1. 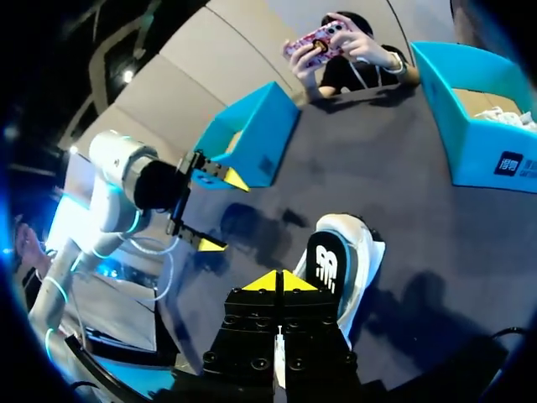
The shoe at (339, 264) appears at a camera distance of eighteen centimetres.
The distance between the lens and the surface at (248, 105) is fifty-six centimetres.
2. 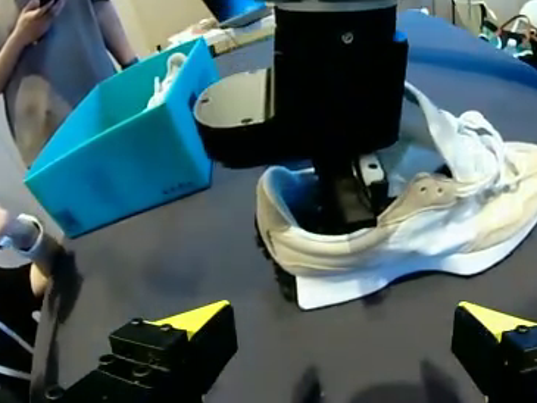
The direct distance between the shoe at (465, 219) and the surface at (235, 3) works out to one hundred ninety-one centimetres.
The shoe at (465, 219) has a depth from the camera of twenty centimetres.
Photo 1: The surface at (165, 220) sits one hundred fifty-four centimetres from the camera.
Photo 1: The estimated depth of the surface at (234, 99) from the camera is one hundred ninety-two centimetres.
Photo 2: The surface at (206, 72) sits fifty-eight centimetres from the camera.
